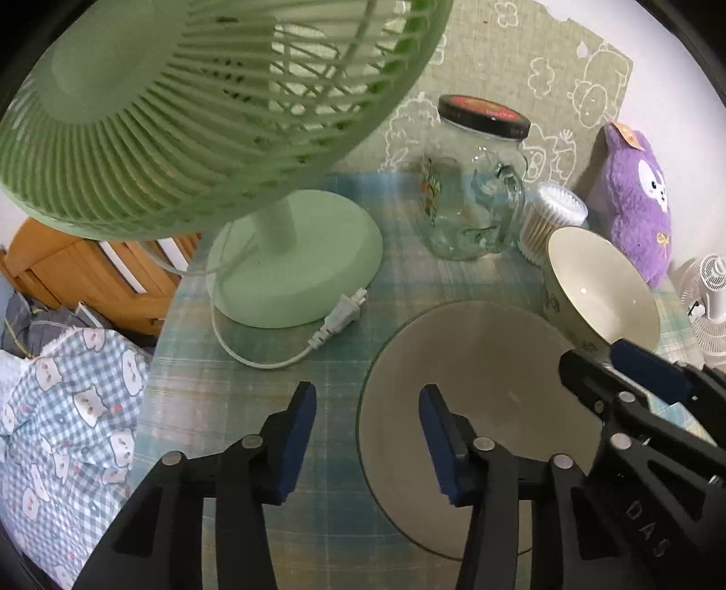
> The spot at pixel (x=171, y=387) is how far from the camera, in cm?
17.7
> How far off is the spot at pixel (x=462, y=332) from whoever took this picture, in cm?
13.7
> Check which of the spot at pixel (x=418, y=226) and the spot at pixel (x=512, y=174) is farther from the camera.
spot at pixel (x=418, y=226)
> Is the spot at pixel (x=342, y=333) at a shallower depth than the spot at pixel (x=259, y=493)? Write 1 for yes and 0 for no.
0
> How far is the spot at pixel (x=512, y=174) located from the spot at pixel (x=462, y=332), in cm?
12.4
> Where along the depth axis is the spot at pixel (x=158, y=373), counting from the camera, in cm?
18.3
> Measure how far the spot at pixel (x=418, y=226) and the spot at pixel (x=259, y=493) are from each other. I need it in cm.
26.0
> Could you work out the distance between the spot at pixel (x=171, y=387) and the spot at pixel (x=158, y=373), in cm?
2.2
